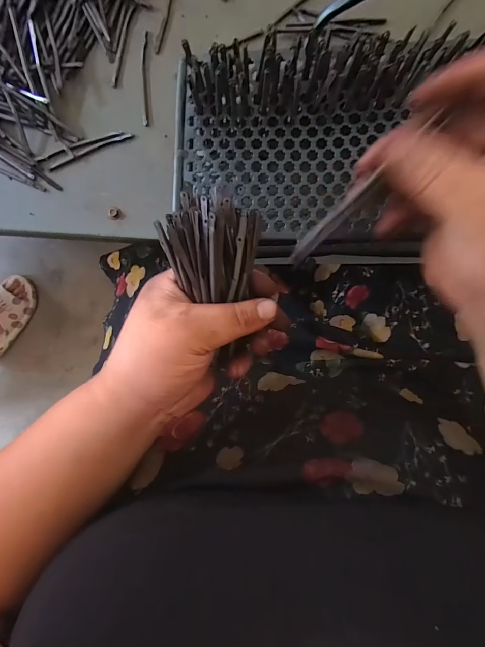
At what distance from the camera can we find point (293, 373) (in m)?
0.33

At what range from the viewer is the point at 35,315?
0.86 metres

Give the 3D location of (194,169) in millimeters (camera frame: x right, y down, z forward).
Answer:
(-36, -114, 245)

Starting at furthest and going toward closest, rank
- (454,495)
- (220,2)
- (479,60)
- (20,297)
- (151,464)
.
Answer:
(20,297) → (220,2) → (151,464) → (454,495) → (479,60)

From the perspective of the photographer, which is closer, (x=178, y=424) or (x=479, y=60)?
(x=479, y=60)

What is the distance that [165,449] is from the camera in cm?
27.1

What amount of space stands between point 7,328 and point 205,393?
815 millimetres

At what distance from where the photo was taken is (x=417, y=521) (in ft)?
0.76

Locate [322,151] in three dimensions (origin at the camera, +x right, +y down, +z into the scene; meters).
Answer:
(0.058, -0.126, 0.243)

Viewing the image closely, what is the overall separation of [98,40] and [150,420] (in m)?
0.39

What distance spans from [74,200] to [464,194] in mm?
359

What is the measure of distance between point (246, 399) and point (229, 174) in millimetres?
184

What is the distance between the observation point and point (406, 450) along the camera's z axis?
247mm

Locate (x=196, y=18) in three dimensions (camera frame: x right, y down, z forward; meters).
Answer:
(-0.046, -0.310, 0.337)

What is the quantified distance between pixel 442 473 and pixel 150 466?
220mm

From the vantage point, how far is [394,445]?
0.814 feet

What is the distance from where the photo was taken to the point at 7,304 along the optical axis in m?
0.82

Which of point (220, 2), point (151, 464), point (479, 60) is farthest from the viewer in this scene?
point (220, 2)

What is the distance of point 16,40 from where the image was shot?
1.087 ft

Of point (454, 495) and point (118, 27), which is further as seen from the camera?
point (118, 27)

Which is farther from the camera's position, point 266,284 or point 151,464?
point 151,464

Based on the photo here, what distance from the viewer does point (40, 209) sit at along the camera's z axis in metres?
0.35

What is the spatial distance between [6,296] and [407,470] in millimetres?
940
